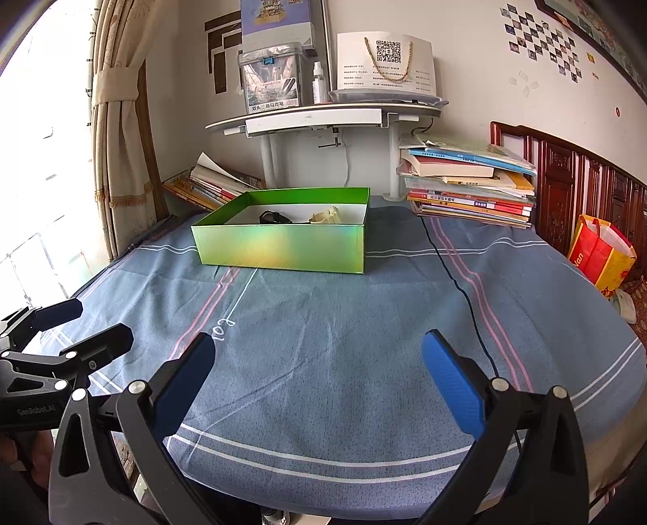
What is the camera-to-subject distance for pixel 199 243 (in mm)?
376

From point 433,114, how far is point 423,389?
17.41 inches

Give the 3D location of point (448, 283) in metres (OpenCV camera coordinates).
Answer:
(0.174, 0.028, 0.304)

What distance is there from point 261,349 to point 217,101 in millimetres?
746

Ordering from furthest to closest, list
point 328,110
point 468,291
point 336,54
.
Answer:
1. point 336,54
2. point 328,110
3. point 468,291

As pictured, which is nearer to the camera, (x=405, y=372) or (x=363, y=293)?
(x=405, y=372)

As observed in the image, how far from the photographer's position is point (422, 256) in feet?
1.217

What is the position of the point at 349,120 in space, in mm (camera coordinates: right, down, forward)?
(51, -241, 371)

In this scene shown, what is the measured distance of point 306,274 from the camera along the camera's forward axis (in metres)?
0.352

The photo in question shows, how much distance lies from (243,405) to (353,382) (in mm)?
99

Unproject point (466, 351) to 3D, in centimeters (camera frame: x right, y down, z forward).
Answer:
(14.5, 8.9, 20.6)

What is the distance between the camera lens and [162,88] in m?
0.497

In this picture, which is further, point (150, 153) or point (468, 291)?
point (150, 153)

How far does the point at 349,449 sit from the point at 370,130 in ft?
2.287

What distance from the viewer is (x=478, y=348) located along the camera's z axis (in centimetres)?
20.6

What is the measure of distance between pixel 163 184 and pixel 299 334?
0.621 m

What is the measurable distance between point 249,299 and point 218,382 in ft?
0.418

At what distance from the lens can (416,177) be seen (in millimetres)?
455

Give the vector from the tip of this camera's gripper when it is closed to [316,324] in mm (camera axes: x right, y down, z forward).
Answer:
(-6, 31, 137)

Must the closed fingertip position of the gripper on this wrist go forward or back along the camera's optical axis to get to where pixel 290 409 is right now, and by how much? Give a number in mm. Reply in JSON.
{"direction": "forward", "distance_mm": 50}

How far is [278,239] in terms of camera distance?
339 millimetres

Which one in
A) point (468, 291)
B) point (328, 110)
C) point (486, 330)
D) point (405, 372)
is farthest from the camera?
point (328, 110)

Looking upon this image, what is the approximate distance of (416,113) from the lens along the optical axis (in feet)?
1.195

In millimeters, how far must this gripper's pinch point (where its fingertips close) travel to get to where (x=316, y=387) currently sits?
98

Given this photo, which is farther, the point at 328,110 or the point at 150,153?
the point at 150,153

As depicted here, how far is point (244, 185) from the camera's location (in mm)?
612

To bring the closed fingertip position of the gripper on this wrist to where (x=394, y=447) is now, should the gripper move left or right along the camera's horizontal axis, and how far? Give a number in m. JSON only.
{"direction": "right", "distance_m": 0.054}
